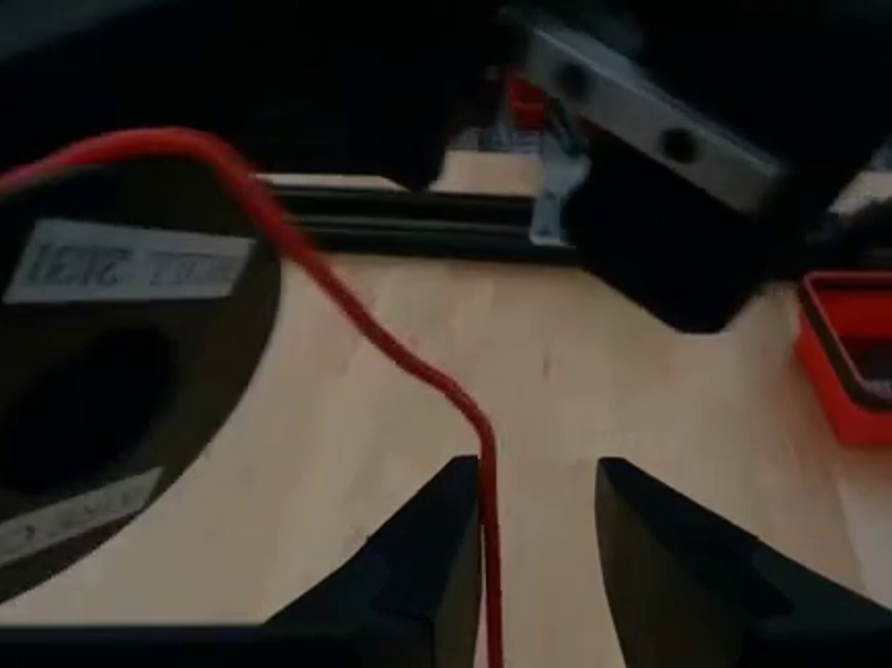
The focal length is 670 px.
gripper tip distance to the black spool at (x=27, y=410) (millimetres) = 73
